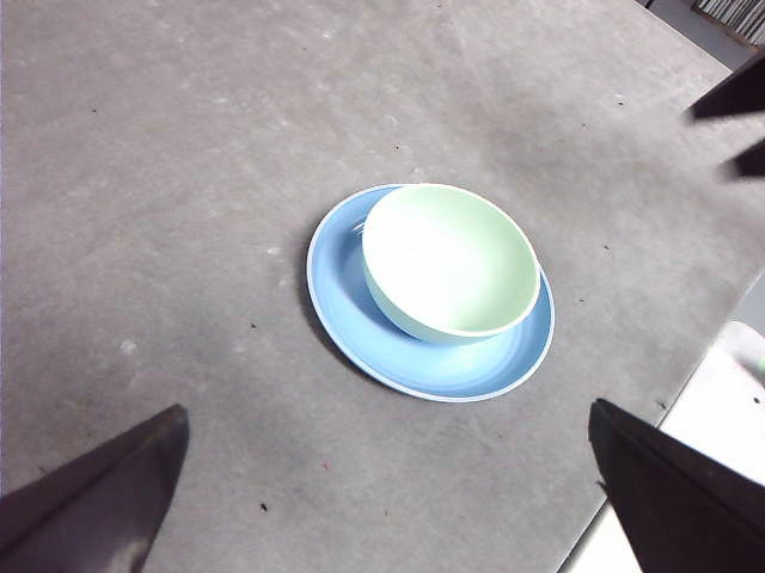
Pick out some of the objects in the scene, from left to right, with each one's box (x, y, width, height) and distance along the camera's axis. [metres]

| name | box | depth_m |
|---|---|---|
| blue plate | [307, 185, 248, 217] | 0.408 |
| light green bowl | [362, 184, 178, 160] | 0.470 |

